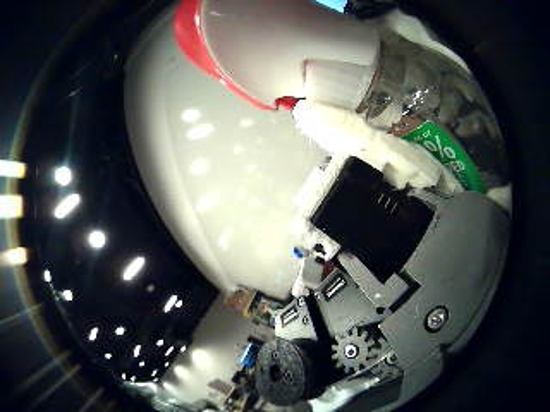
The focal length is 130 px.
The camera sees the surface at 213,96 at a depth of 0.55 meters.
Straight-line distance, the surface at 260,296 to the surface at 213,96: 2.81 meters.
In this image, the depth of the surface at 260,296 is roughly 2.12 meters.
Between the surface at 212,206 and the surface at 260,186, the one lying at greater depth is the surface at 212,206.
In camera coordinates, the surface at 162,237 has a depth of 2.82 meters.
The range from the camera to the surface at 179,232 is 2.48 meters.
The real-world distance between the surface at 155,229 and the surface at 212,206 is approximately 2.99 meters.
